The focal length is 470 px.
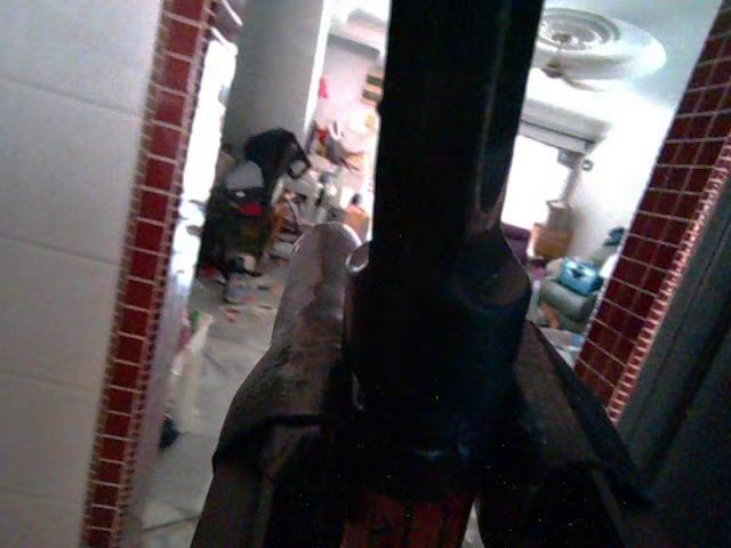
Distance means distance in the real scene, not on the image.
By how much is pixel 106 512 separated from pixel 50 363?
0.30 metres

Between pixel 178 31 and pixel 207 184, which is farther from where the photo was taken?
pixel 207 184

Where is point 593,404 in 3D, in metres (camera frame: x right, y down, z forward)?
(0.031, 0.018, 0.064)

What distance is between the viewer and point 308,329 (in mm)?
69

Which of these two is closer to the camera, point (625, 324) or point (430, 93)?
point (430, 93)

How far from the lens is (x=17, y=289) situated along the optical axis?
28.77 inches

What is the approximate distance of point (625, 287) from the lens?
96.0cm

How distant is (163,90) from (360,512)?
68.4 centimetres

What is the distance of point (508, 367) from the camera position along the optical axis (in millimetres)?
58

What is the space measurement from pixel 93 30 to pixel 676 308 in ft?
3.34

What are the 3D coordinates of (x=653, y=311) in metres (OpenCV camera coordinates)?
(0.534, 0.073, 0.873)

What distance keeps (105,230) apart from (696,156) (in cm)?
103.9

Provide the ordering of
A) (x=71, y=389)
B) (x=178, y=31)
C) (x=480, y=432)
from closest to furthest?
(x=480, y=432) < (x=178, y=31) < (x=71, y=389)

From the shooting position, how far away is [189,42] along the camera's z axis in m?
0.61

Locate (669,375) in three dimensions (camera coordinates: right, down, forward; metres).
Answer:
(0.541, 0.186, 0.838)

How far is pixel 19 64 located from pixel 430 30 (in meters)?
0.79

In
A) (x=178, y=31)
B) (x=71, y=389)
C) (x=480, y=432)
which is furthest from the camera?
(x=71, y=389)

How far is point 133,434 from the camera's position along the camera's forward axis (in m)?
0.80

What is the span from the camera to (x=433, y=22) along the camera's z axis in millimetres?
62

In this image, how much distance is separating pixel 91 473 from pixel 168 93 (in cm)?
66.0

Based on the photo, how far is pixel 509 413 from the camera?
0.198 feet

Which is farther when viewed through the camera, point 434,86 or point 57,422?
point 57,422

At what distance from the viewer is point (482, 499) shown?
6.6 cm
